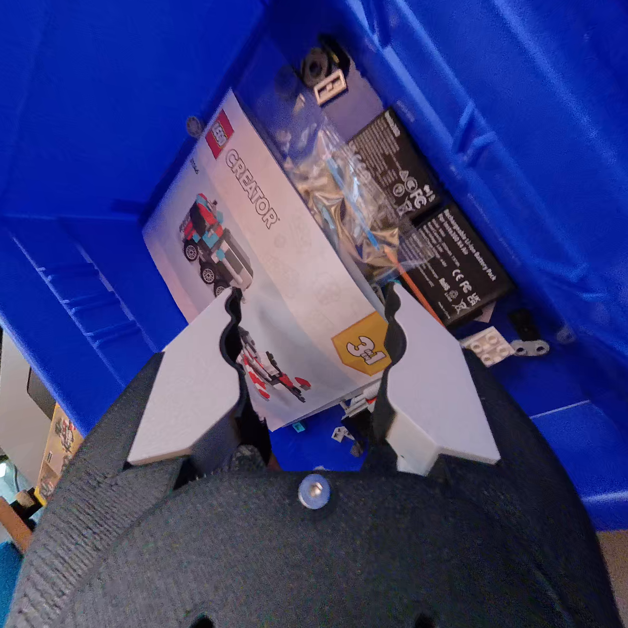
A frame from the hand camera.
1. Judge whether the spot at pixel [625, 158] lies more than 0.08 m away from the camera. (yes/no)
no
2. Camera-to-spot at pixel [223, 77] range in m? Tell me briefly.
Estimated at 0.154 m.
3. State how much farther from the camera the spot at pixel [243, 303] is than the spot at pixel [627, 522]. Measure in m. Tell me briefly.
0.074 m more distance.
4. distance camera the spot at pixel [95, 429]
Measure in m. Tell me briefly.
It's 0.066 m away.
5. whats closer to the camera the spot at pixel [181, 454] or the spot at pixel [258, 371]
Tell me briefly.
Closer: the spot at pixel [181, 454]
